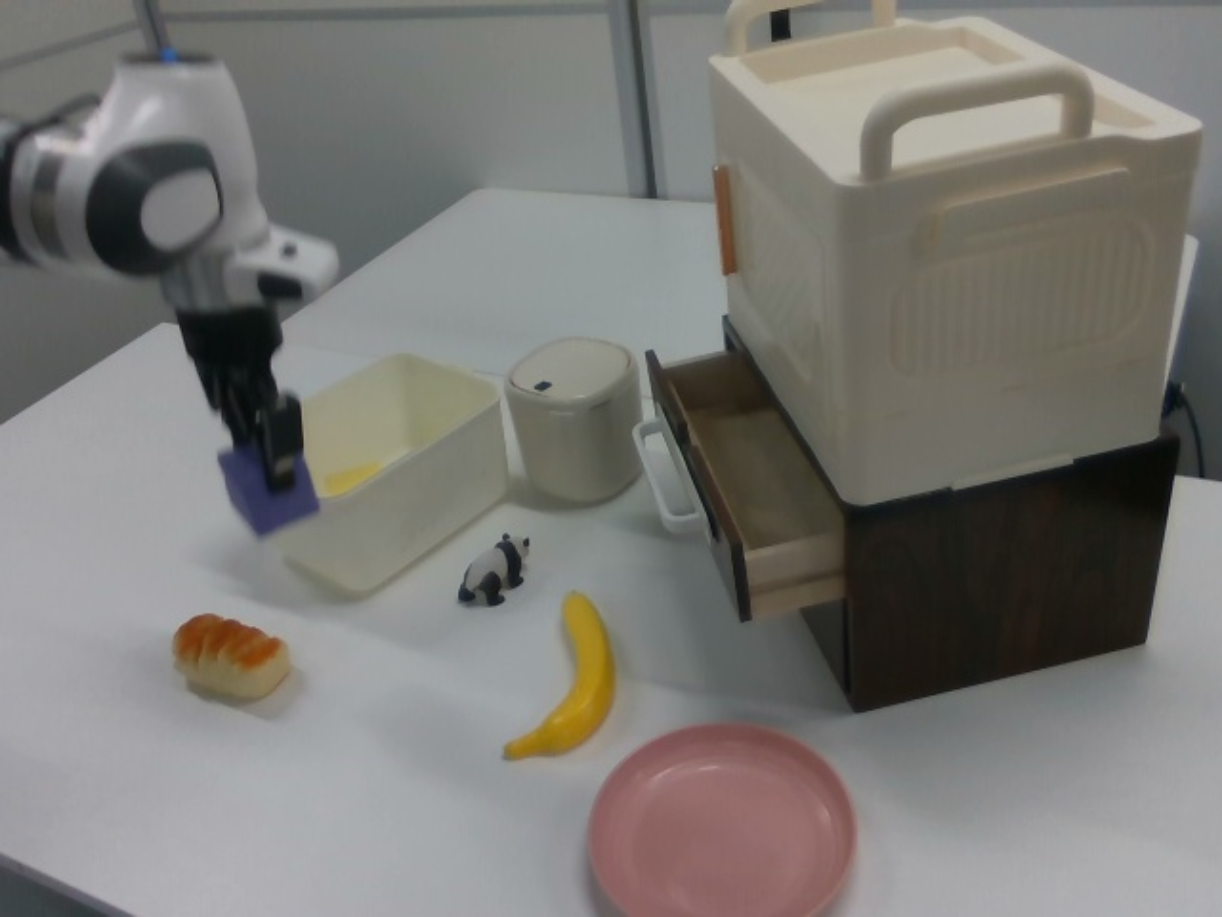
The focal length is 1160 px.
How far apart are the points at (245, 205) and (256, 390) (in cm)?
14.6
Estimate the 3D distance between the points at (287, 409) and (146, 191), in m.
0.216
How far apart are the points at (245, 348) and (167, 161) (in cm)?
17.8
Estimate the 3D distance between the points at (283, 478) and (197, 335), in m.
0.141
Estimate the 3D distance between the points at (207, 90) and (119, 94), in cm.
5.7
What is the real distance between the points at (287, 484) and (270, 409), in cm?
9.3
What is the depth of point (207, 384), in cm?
98.6
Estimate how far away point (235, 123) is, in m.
0.819
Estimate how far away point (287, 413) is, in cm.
90.7
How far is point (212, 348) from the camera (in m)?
0.888
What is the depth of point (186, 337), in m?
0.895
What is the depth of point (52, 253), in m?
0.758
